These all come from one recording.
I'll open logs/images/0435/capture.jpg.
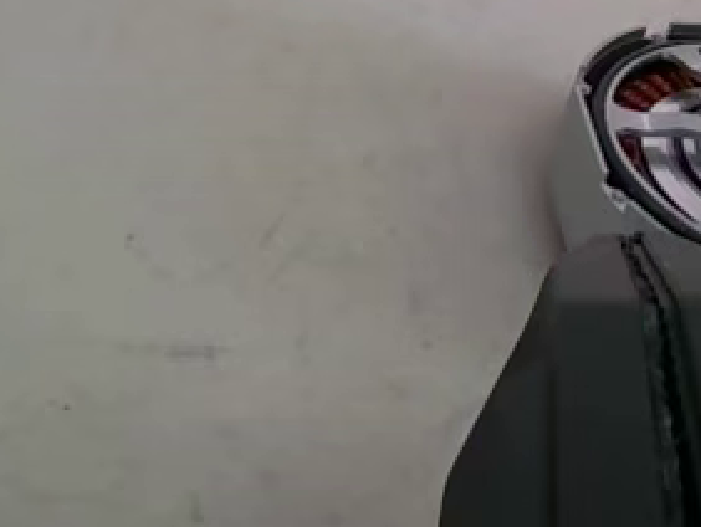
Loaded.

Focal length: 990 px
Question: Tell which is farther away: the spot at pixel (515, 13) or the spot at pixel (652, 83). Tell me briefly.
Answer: the spot at pixel (515, 13)

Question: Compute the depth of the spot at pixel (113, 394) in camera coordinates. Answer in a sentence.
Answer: I'd say 15.4 cm.

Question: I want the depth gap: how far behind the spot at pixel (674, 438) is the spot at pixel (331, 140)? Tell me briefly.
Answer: Roughly 13.8 cm farther from the camera.

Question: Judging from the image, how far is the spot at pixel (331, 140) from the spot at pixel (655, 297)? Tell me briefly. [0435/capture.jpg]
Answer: Around 13.4 cm, point to point.

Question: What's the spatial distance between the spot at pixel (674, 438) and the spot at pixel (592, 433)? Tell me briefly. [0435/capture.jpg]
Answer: About 0.6 cm apart.

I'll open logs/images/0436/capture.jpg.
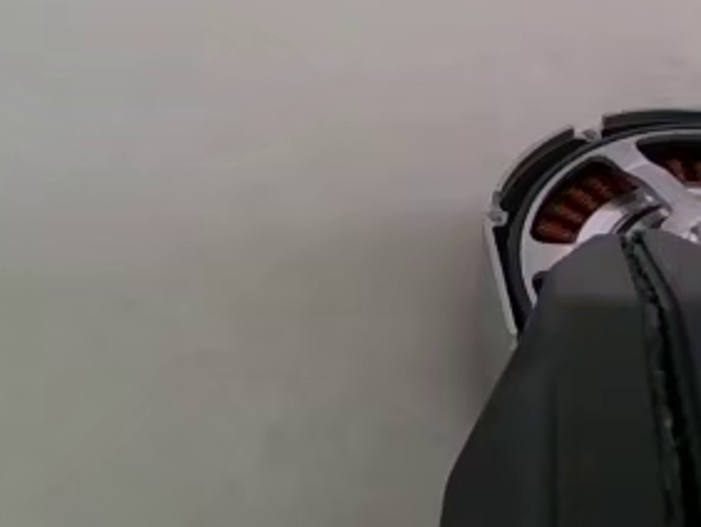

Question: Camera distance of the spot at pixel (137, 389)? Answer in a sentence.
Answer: I'd estimate 16.5 cm.

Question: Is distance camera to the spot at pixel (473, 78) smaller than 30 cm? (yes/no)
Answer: Yes.

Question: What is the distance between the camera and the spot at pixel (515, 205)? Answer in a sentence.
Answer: It's 16.0 cm away.

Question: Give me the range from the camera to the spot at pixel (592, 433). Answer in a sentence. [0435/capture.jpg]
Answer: I'd estimate 6.4 cm.

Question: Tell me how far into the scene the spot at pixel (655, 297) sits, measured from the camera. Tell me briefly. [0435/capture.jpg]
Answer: Roughly 7.5 cm from the viewpoint.

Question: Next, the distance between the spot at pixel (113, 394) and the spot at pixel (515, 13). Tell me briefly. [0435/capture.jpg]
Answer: About 15.2 cm.

